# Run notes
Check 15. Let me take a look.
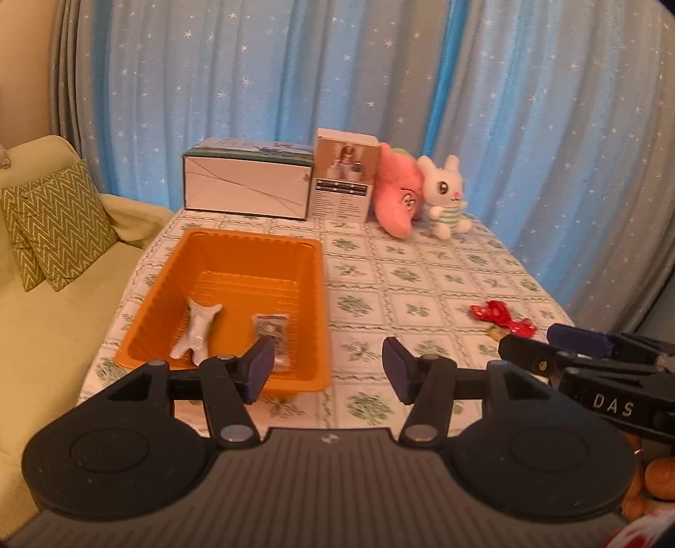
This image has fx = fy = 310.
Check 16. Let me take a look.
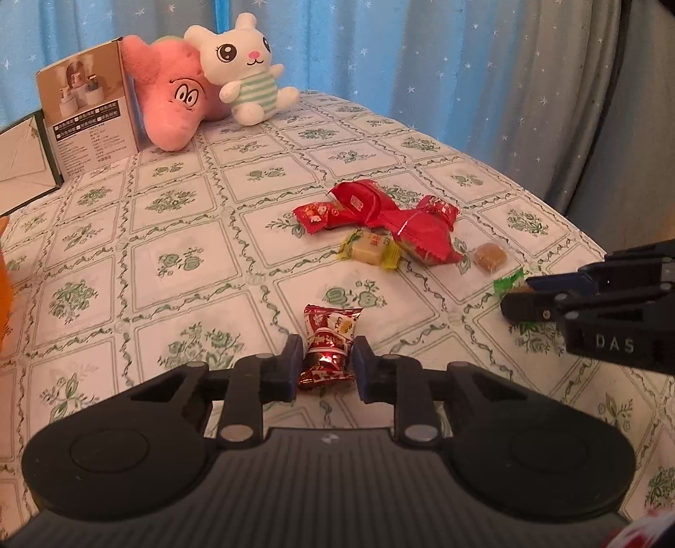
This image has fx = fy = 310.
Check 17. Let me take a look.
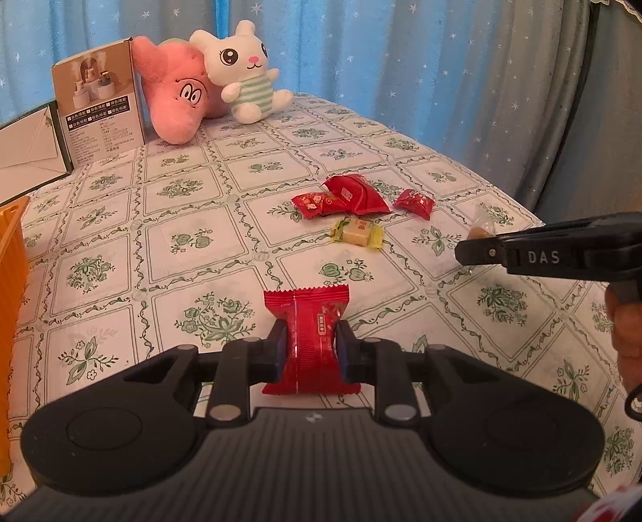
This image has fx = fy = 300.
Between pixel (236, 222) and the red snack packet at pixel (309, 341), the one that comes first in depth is the red snack packet at pixel (309, 341).
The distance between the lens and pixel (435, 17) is 557 millimetres.
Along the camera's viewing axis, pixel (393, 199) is 304 millimetres out.
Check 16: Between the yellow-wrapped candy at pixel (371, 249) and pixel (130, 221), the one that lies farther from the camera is pixel (130, 221).
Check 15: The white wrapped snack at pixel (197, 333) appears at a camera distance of 348 millimetres.
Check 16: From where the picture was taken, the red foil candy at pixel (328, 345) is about 148 millimetres away.
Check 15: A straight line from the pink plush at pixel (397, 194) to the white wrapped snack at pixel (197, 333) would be 515 millimetres long.
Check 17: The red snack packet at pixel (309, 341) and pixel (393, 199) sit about 209 millimetres from each other.
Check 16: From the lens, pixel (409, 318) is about 188 millimetres away.
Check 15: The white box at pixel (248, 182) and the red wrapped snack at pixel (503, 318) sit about 547 millimetres from each other.
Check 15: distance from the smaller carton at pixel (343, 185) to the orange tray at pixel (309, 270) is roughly 275 millimetres
